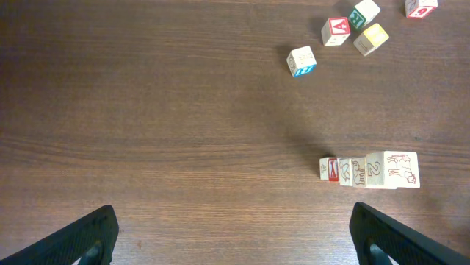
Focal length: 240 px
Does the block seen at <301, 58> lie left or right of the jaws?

right

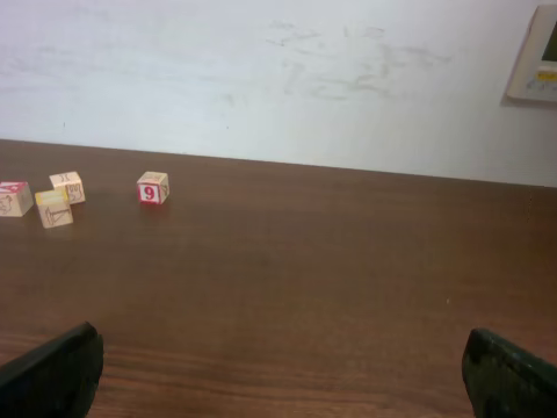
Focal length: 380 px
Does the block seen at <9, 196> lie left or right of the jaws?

left

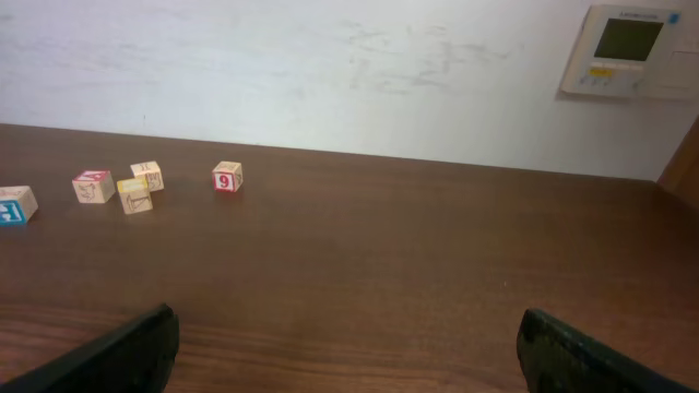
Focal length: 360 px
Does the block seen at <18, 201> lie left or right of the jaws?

left

